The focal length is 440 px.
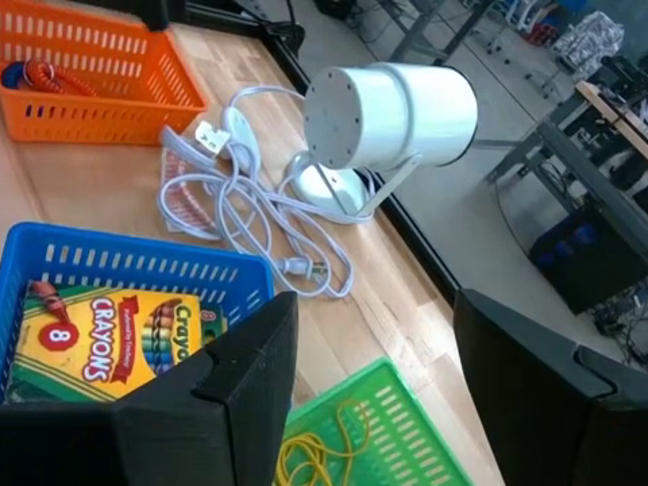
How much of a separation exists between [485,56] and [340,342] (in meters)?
5.560

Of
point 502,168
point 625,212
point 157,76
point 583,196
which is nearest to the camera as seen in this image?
point 157,76

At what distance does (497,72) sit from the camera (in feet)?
15.790

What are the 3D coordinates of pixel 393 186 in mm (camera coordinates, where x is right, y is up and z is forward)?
(71, 57, 446)

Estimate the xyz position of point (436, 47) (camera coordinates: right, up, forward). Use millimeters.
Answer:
(897, 1549, 3442)

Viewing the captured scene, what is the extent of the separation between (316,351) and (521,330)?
0.977ft

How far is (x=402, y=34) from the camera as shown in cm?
341.3

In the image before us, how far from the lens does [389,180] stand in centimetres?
43.9

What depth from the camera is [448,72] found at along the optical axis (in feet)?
1.430

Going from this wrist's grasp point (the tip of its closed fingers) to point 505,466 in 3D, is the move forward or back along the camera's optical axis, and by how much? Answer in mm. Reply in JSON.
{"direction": "back", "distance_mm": 27}

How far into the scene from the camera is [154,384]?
0.064m

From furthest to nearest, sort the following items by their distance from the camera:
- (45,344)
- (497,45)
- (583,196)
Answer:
(497,45) > (583,196) > (45,344)

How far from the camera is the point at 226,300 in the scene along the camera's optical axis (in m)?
0.322

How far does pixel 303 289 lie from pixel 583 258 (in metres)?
2.502

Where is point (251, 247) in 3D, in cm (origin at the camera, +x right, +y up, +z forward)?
(-6.1, -0.4, 38.1)

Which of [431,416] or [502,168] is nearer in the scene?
[431,416]

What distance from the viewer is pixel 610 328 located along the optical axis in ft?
8.487

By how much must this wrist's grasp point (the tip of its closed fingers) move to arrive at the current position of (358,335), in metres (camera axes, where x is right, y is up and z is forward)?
(0.016, -0.066, 0.292)

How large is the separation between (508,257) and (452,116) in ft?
7.613

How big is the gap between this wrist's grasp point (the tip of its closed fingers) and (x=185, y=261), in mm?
213

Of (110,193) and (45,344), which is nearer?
(45,344)

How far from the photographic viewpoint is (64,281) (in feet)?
0.892

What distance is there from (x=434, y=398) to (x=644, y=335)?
10.335 feet

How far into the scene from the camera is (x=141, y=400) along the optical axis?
0.191 feet

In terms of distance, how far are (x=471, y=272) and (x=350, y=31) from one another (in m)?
2.050

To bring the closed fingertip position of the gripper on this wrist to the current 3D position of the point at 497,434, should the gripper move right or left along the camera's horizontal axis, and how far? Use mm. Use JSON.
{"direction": "right", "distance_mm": 18}
